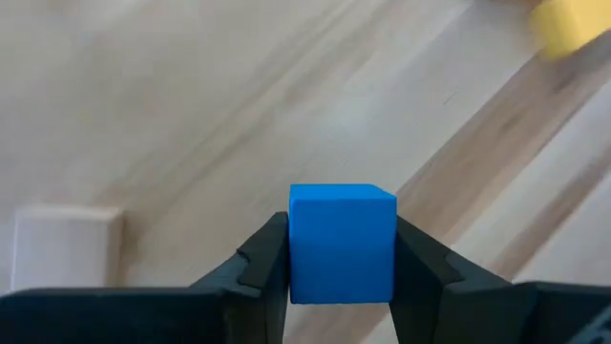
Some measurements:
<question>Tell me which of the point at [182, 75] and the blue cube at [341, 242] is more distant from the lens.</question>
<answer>the point at [182, 75]</answer>
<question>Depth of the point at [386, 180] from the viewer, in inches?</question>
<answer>5.8 inches</answer>
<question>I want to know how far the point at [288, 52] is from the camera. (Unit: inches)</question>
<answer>5.3 inches</answer>
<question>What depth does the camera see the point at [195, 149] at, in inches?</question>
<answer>5.0 inches</answer>
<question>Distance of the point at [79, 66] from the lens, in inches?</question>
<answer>4.6 inches</answer>
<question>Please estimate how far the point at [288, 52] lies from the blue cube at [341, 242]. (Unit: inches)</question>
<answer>3.5 inches</answer>
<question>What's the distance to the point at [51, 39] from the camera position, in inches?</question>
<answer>4.5 inches</answer>
